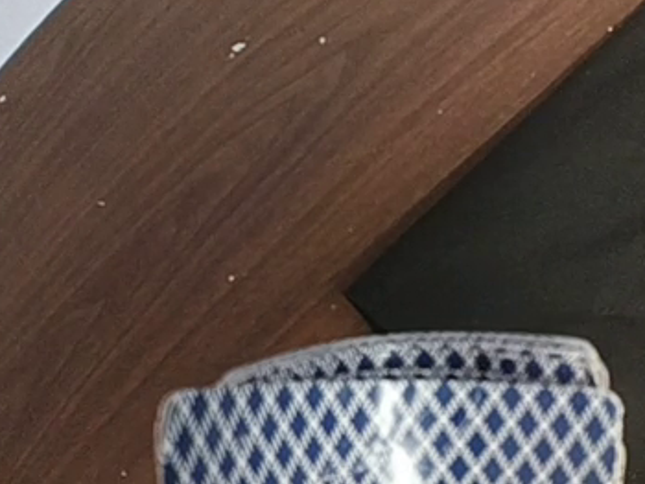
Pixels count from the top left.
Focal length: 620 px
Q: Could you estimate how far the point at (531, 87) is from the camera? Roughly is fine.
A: Judging by eye, the point at (531, 87) is 30 cm from the camera.
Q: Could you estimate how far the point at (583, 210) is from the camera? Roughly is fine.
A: Judging by eye, the point at (583, 210) is 27 cm from the camera.
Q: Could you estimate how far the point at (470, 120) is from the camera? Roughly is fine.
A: Judging by eye, the point at (470, 120) is 30 cm from the camera.
